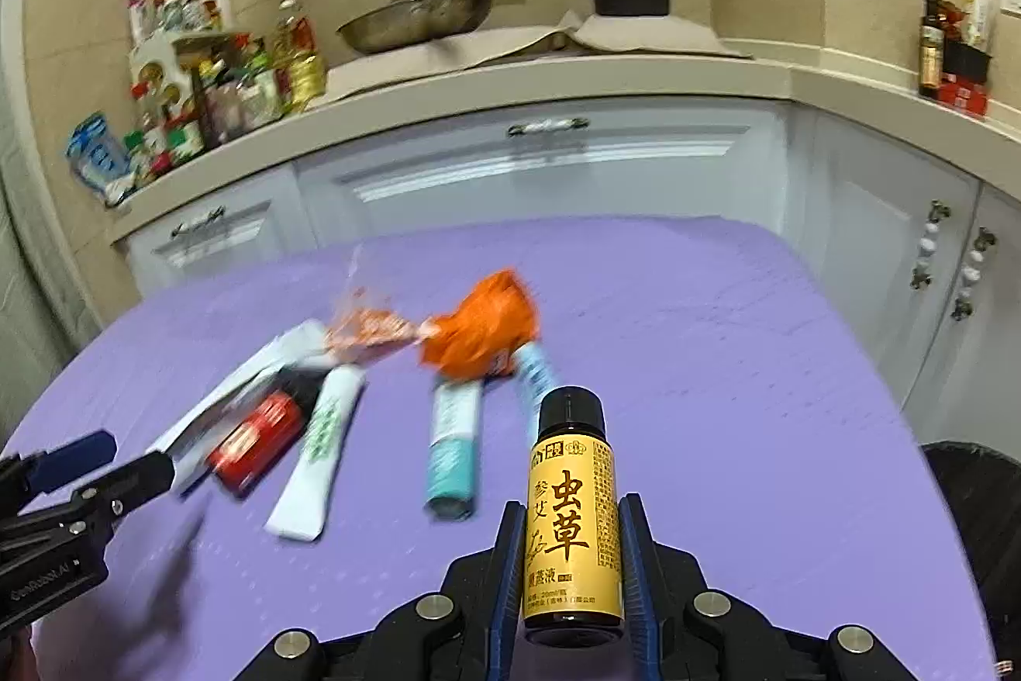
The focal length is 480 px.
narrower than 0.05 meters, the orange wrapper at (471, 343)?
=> Yes
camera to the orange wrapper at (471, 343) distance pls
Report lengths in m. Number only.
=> 0.199
